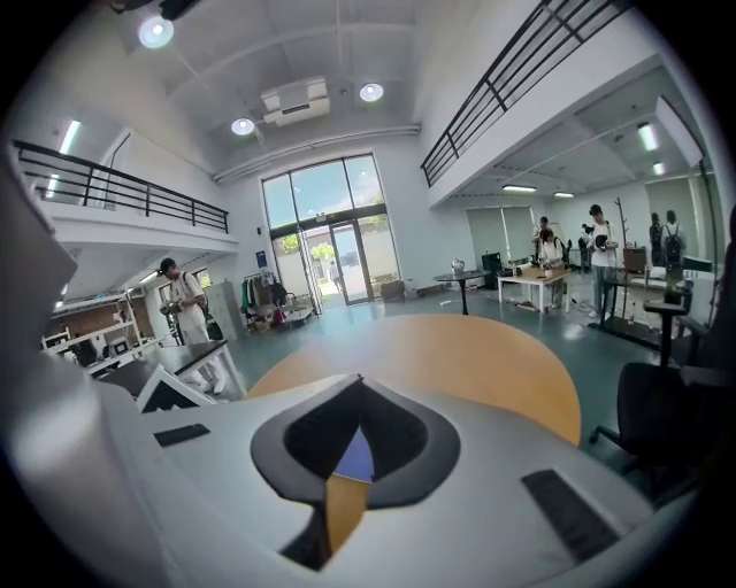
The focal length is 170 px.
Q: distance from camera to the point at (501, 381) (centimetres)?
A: It's 28.5 cm away.
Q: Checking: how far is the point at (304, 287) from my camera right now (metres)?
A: Maybe 4.351 m.
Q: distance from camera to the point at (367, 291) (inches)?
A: It's about 176.2 in away.
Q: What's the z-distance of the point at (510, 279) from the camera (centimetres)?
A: 212.5 cm from the camera.
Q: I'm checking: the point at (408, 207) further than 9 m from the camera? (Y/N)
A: N
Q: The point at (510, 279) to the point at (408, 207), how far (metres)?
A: About 2.875 m.
